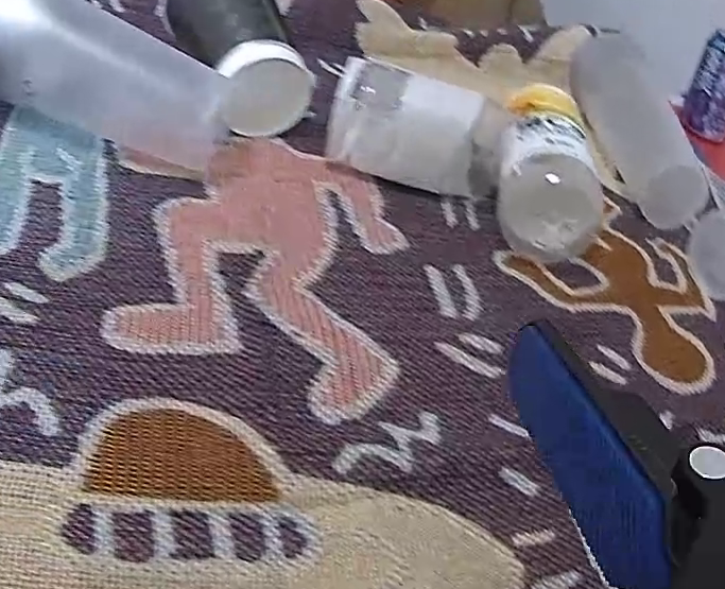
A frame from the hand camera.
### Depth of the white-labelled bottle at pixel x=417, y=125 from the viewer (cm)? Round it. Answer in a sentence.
Measured from the camera, the white-labelled bottle at pixel x=417, y=125 is 36 cm away.

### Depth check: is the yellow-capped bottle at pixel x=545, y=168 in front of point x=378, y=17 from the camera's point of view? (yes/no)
Yes.

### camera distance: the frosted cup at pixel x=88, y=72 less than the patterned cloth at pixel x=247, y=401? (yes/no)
No.

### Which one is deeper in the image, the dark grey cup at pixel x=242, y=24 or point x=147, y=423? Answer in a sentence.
Between the dark grey cup at pixel x=242, y=24 and point x=147, y=423, the one that lies farther from the camera is the dark grey cup at pixel x=242, y=24.

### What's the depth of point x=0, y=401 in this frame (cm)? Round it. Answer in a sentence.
The range from the camera to point x=0, y=401 is 21 cm.

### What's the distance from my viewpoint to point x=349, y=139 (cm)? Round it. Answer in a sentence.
The scene depth at point x=349, y=139 is 38 cm.

